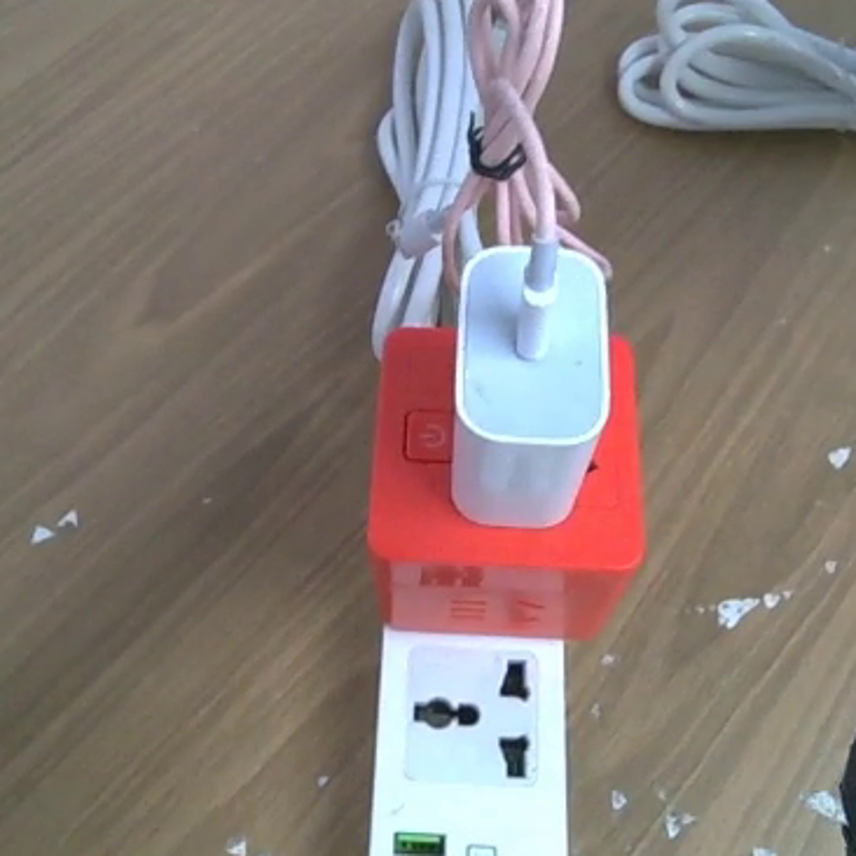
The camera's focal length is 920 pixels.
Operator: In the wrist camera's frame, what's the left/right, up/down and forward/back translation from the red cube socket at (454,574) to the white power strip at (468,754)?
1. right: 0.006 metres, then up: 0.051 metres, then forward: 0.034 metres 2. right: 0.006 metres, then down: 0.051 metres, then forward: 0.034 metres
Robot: 2
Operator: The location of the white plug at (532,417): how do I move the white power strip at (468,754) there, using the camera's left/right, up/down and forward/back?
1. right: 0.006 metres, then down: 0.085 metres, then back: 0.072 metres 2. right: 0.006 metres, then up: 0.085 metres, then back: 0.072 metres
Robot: 2
